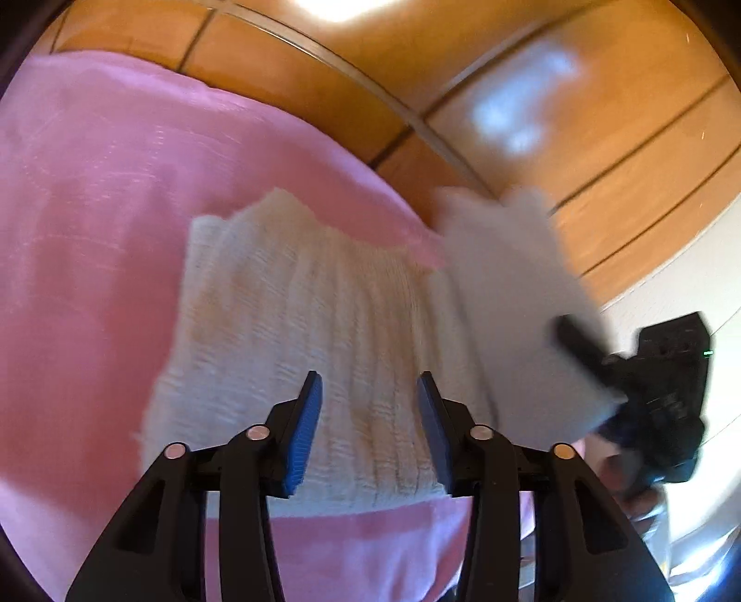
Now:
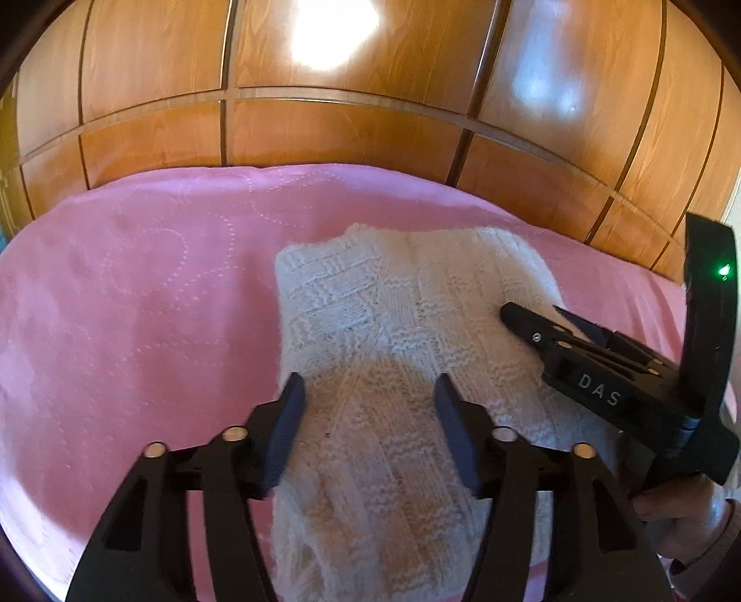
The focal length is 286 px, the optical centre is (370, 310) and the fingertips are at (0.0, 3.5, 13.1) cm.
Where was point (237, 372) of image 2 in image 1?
[126, 280]
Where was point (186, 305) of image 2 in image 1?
[95, 200]
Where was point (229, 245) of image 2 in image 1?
[154, 153]
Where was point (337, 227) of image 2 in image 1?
[255, 169]
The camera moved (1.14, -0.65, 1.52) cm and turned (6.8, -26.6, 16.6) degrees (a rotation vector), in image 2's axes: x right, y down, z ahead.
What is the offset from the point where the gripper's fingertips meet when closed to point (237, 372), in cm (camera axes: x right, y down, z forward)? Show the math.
Match in image 1: (126, 280)
Lens distortion: too large to triangulate
Depth by eye ≈ 18.1 cm
Right of the camera ≈ -9.3 cm
Down from the camera ≈ 4.3 cm
Offset = (right, down, depth) - fingertips = (-9.3, 4.3, 18.1) - (0.0, 3.5, 13.1) = (-9.3, 0.8, 5.0) cm
Would closing now pinch that exact spot? no
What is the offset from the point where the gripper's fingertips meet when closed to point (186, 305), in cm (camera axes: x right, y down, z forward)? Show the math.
Match in image 1: (95, 200)
Lens distortion: too large to triangulate
Depth by eye ≈ 20.7 cm
Right of the camera ≈ -15.7 cm
Down from the camera ≈ -0.5 cm
Offset = (right, down, depth) - fingertips = (-15.7, -0.5, 20.7) - (0.0, 3.5, 13.1) = (-15.7, -4.0, 7.6) cm
Would closing now pinch that exact spot? no
